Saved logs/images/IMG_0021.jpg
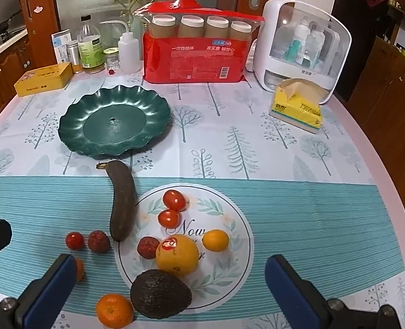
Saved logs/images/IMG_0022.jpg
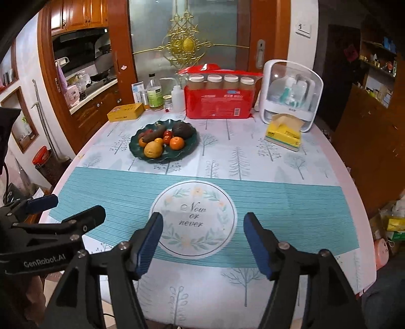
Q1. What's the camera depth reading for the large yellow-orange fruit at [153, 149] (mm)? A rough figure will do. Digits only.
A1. 441

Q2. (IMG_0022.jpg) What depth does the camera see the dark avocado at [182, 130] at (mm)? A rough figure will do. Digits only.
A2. 500

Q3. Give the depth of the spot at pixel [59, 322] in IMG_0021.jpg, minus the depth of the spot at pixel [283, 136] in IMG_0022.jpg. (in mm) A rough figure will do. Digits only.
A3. -292

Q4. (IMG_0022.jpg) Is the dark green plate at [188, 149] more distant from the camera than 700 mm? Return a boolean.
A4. False

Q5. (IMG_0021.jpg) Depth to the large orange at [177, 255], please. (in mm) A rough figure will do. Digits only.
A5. 242

